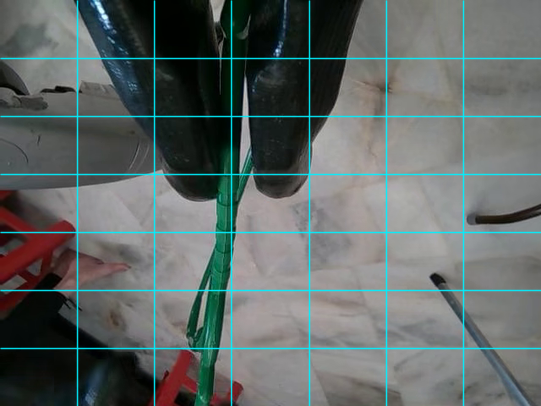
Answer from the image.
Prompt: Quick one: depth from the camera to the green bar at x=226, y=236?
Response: 0.101 meters

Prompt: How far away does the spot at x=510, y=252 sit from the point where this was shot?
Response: 0.878 meters

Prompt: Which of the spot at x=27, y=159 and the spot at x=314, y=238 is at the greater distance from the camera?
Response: the spot at x=314, y=238

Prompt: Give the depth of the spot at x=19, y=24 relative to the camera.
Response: 0.996 meters

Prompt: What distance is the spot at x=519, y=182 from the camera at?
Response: 0.797 meters

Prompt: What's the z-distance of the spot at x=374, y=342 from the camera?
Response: 1.194 meters

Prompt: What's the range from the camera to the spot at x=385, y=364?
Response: 1.235 meters

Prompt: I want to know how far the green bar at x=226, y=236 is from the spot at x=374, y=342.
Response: 1.257 meters

